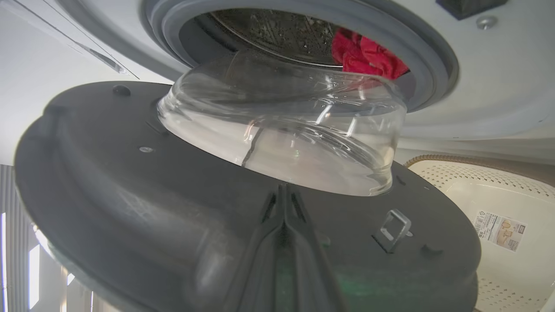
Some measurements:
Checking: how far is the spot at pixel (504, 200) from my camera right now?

407 mm

